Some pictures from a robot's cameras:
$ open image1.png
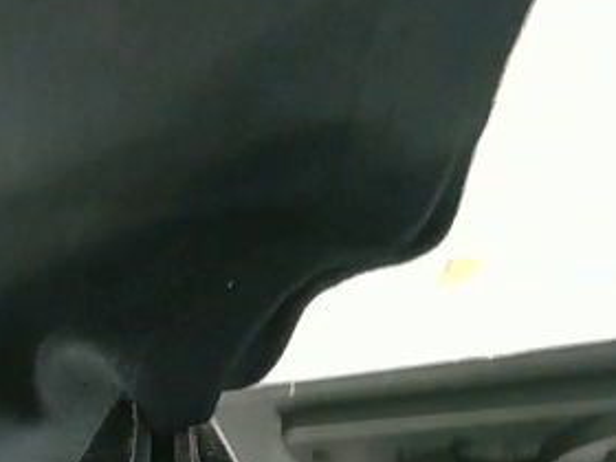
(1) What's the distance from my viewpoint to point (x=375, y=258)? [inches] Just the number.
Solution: 7.2
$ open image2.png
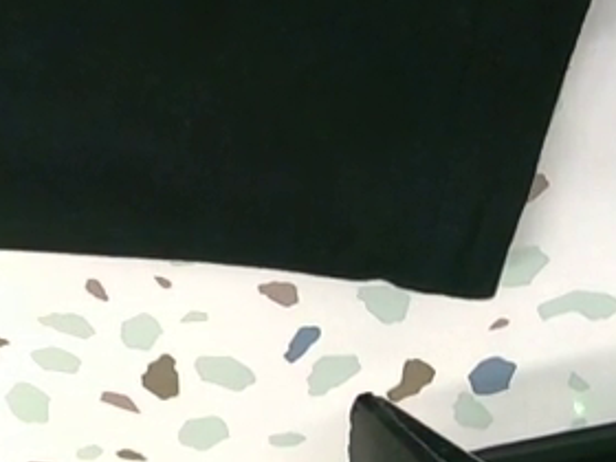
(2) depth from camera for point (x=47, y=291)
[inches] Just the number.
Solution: 9.5
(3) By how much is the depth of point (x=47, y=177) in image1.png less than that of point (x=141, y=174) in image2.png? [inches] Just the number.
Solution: 1.5
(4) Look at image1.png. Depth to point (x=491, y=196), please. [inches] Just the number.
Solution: 6.9
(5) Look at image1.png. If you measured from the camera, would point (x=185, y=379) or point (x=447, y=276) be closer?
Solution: point (x=185, y=379)
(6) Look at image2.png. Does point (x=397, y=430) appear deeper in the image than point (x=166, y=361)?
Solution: nope
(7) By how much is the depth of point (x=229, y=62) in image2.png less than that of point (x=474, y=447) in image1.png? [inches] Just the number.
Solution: 2.2
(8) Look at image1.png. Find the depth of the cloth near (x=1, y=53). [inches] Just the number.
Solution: 5.8
